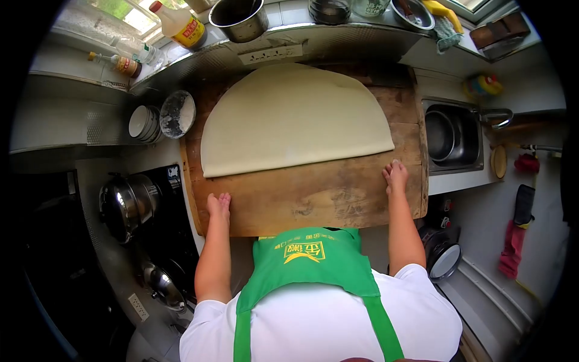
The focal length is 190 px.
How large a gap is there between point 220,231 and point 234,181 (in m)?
0.22

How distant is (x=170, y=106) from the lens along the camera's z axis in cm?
60.7

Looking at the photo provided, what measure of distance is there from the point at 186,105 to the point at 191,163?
0.23 metres

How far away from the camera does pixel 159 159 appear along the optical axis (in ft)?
2.41

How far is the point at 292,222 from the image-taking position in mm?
660

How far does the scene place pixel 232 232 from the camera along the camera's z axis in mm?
696

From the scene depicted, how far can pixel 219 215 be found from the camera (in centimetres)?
53.2

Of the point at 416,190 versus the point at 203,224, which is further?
the point at 203,224

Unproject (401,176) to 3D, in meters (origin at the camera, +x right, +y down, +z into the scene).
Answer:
(0.328, -0.008, 0.494)

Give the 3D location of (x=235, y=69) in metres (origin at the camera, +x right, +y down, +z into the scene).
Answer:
(-0.204, -0.394, 0.565)

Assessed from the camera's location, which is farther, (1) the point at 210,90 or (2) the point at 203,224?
(2) the point at 203,224

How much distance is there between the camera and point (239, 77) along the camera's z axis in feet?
1.95

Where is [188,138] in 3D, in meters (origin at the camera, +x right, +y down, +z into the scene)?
(-0.421, -0.164, 0.659)

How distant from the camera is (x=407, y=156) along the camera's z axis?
578 mm

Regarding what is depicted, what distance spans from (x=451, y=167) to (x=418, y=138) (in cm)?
34.9

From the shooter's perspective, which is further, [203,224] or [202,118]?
[203,224]

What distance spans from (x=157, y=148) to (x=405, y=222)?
1.05 metres

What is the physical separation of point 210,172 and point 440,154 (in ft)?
3.52

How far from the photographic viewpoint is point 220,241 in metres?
0.47

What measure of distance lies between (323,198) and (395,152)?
1.027 feet

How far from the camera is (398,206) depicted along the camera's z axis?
0.45 m
